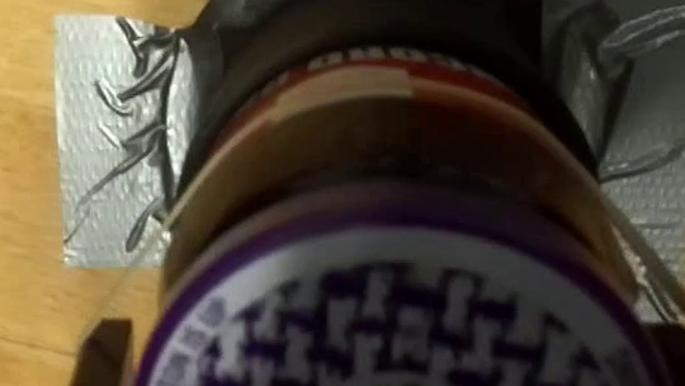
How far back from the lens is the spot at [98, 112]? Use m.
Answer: 0.24 m
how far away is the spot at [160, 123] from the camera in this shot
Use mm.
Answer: 240 mm
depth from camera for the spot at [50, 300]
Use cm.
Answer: 26 cm
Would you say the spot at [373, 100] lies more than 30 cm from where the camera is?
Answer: no
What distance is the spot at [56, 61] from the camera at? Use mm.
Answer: 236 mm
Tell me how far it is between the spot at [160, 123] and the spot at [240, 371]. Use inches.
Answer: 6 in
